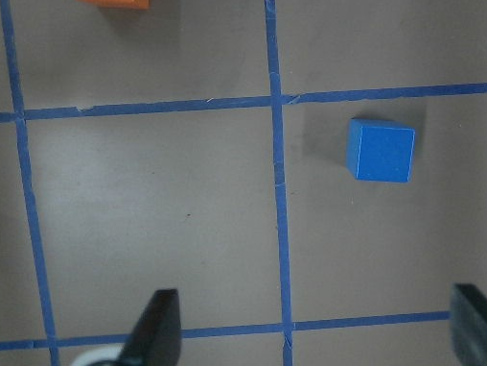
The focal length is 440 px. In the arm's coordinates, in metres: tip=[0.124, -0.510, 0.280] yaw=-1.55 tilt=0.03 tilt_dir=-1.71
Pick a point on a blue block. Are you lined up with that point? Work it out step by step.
Blue block: at (380, 145)
Going straight down, the gripper lands at: (284, 166)
Error right in the image ≈ 0.083 m
Error up in the image ≈ 0.026 m
Image right, in the arm's axes = (cos(yaw), sin(yaw)) = (cos(-1.55), sin(-1.55)) = (0.021, -1.000)
Image up, in the arm's axes = (-sin(yaw), cos(yaw)) = (1.000, 0.021)
Move = error right × image right + error up × image up = 0.083 × (0.021, -1.000) + 0.026 × (1.000, 0.021) = (0.028, -0.082) m
New position = tip + move = (0.124, -0.510) + (0.028, -0.082) = (0.152, -0.592) m
Distance to move = √(0.028² + (-0.082)²) = 0.087 m
Lined up (within 0.02 m)? 0.087 ≥ 0.02, so no
